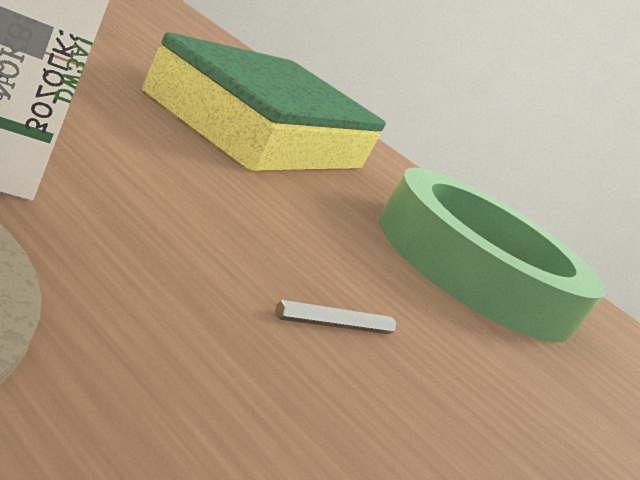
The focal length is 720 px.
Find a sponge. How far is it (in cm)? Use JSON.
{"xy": [260, 107], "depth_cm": 29.5}
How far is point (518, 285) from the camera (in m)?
0.285
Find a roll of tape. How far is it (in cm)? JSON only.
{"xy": [485, 265], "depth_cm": 28.6}
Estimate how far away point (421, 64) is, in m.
3.133
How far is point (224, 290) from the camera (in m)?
0.207
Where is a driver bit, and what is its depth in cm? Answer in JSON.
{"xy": [334, 317], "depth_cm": 21.7}
